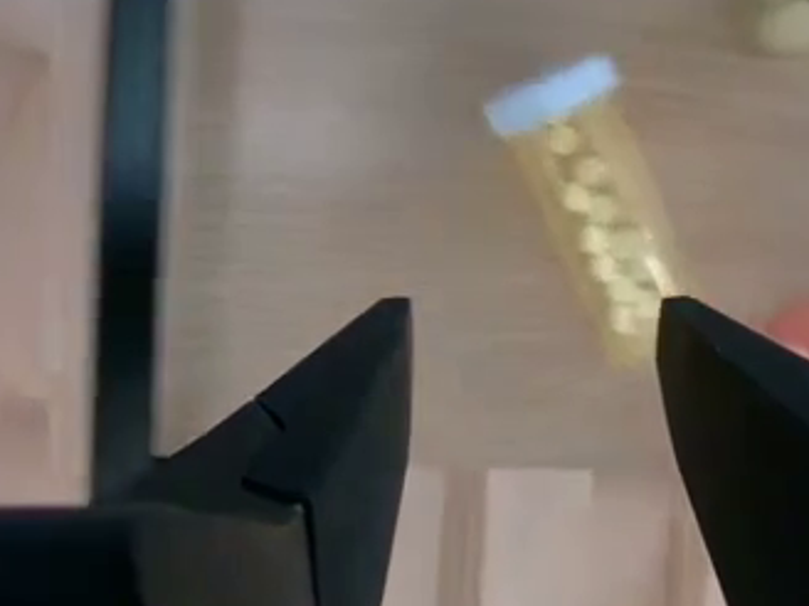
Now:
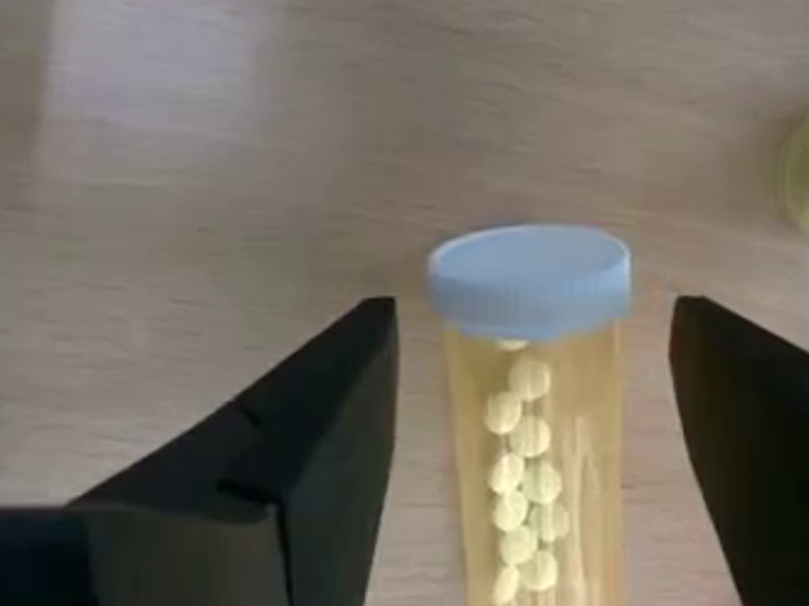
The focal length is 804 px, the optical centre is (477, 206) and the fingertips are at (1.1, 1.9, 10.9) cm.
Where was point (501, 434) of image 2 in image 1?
[580, 212]
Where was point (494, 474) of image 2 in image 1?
[583, 240]
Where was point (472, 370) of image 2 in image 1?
[543, 175]
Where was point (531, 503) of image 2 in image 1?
[617, 260]
